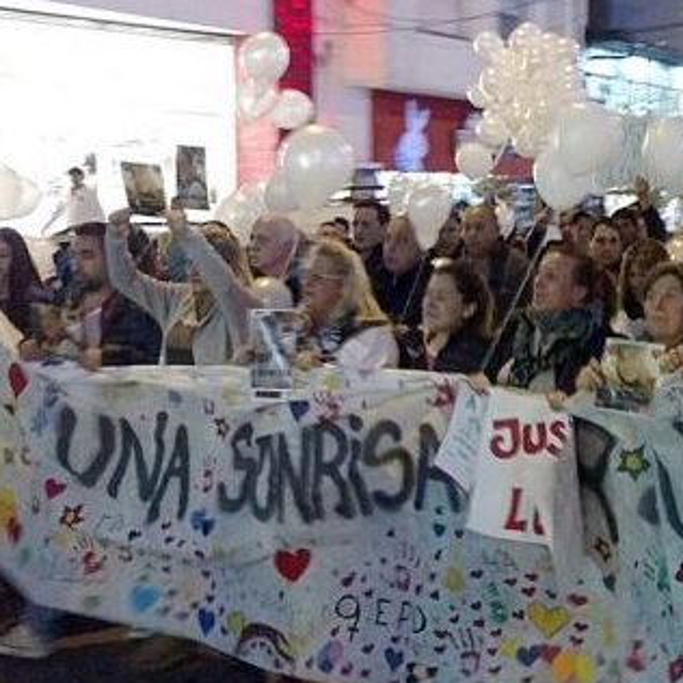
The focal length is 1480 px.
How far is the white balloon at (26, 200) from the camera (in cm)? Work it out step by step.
Edges: (24, 177), (16, 218)
True span ≈ 23.5 cm
Span in pixels = √((24 - 16)² + (218 - 177)²) = 42 px
Depth = focal length · true span / span in pixels = 1480 · 23.5 / 42 = 828.1 cm
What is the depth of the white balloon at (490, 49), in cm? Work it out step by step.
Edges: (472, 47), (505, 47)
True span ≈ 25.4 cm
Span in pixels = 505 - 472 = 33 px
Depth = focal length · true span / span in pixels = 1480 · 25.4 / 33 = 1139.2 cm
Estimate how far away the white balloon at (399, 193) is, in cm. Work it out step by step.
Edges: (405, 173), (392, 212)
True span ≈ 29.1 cm
Span in pixels = √((405 - 392)² + (212 - 173)²) = 41 px
Depth = focal length · true span / span in pixels = 1480 · 29.1 / 41 = 1050.4 cm
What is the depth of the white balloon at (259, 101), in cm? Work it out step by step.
Edges: (257, 81), (257, 119)
True span ≈ 25.3 cm
Span in pixels = 119 - 81 = 38 px
Depth = focal length · true span / span in pixels = 1480 · 25.3 / 38 = 985.4 cm
